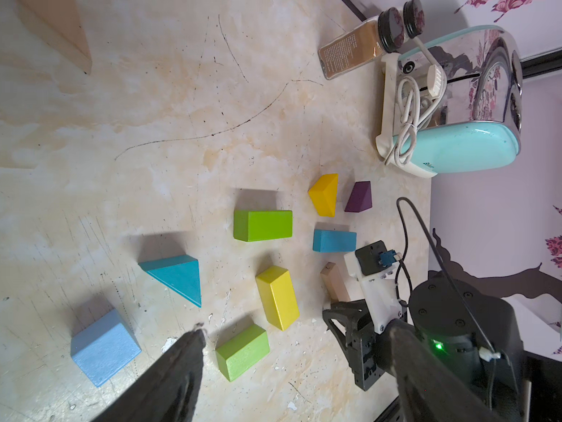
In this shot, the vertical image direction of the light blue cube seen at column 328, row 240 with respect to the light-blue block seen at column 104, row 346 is up.
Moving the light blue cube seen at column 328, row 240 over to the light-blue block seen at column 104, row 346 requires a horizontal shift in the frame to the left.
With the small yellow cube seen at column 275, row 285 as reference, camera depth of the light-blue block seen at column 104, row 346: closer.
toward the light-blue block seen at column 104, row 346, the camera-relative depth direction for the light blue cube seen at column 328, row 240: closer
